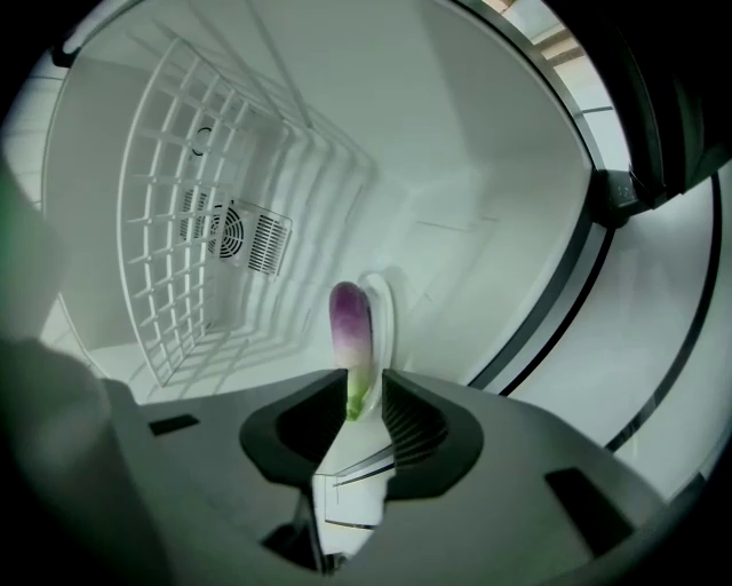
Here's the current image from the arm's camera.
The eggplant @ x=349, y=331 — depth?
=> approx. 15.6 centimeters
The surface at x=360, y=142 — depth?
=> approx. 16.8 centimeters
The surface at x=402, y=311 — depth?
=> approx. 16.2 centimeters
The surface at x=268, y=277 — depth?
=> approx. 26.6 centimeters
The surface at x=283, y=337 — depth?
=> approx. 31.4 centimeters
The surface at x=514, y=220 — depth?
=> approx. 7.9 centimeters
